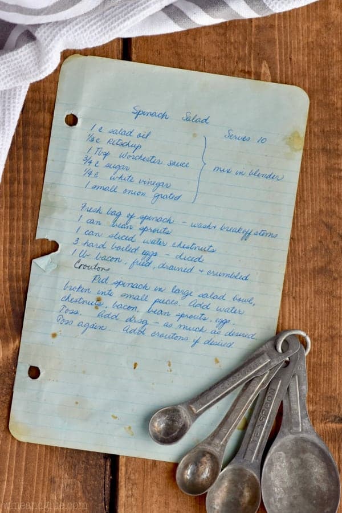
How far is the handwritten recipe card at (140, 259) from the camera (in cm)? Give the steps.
Edges: (193, 70), (135, 458)
Actual span across the line of sight ≈ 21.4 cm
Span in pixels = √((193 − 135)² + (458 − 70)²) = 392 px
Focal length ≈ 1160 px
Depth = focal length × actual span / span in pixels = 1160 × 21.4 / 392 = 63.3 cm
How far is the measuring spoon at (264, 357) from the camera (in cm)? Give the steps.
Edges: (150, 437), (306, 334)
Actual span across the line of sight ≈ 10.1 cm
Span in pixels = √((306 − 150)² + (437 − 334)²) = 187 px
Depth = focal length × actual span / span in pixels = 1160 × 10.1 / 187 = 62.7 cm
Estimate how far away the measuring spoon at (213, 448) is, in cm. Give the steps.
Edges: (282, 362), (192, 495)
Actual span across the line of sight ≈ 8.7 cm
Span in pixels = √((282 − 192)² + (495 − 362)²) = 161 px
Depth = focal length × actual span / span in pixels = 1160 × 8.7 / 161 = 62.7 cm
